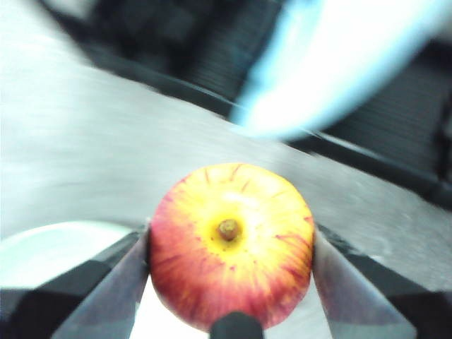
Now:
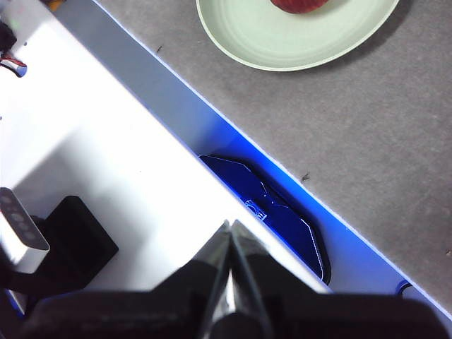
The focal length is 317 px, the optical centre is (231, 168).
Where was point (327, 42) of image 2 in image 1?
out of view
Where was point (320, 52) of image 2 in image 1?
out of view
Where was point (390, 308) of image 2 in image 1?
on the gripper
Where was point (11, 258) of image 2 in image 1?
out of view
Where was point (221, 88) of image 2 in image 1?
out of view
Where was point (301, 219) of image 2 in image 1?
out of view
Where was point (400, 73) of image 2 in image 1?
out of view
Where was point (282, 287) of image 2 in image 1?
on the gripper
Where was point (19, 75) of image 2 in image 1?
out of view
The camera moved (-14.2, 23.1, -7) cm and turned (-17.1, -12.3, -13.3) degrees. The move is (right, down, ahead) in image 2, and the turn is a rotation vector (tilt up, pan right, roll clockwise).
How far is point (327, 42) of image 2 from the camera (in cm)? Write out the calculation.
Match in image 1: out of view, so can't triangulate
Depth by eye ≈ 30.2 cm
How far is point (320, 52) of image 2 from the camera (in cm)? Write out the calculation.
Match in image 1: out of view, so can't triangulate
Depth by eye ≈ 30.0 cm
